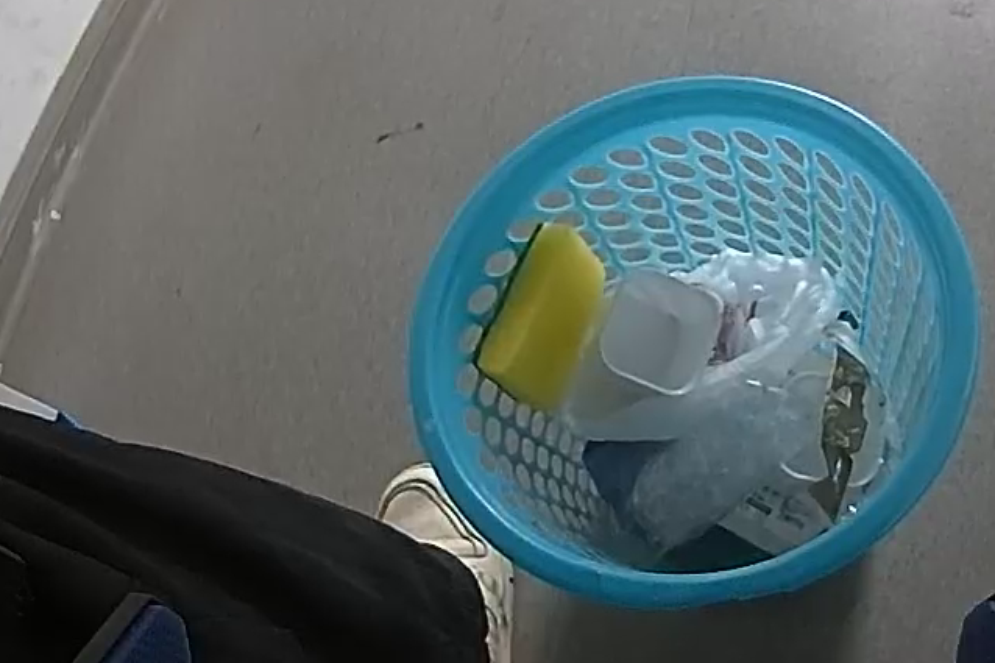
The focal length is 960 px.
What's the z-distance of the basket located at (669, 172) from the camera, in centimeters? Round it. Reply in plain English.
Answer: From the viewpoint of this photo, the basket located at (669, 172) is 53 centimeters away.
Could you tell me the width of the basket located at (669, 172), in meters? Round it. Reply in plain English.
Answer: The span of the basket located at (669, 172) from edge to edge is 0.27 meters.
